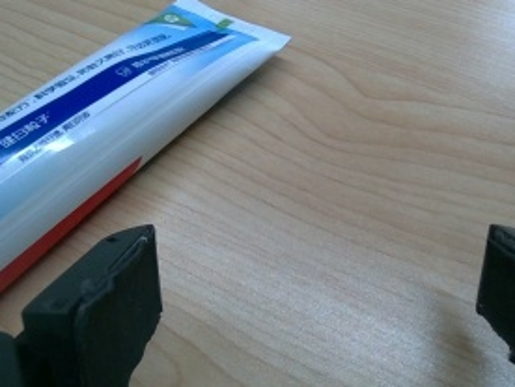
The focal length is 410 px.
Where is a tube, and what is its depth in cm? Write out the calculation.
Pixel: (64, 129)
Edge pixels: (3, 111), (89, 212)
Size in the image = sqrt((89 - 3)^2 + (212 - 111)^2) = 133 px
Actual size: about 3.8 cm
Distance = focal length * actual size / size in the image = 410 * 3.8 / 133 = 11.7 cm
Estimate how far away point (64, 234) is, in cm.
12.6
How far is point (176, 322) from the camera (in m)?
0.117
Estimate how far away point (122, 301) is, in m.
0.074
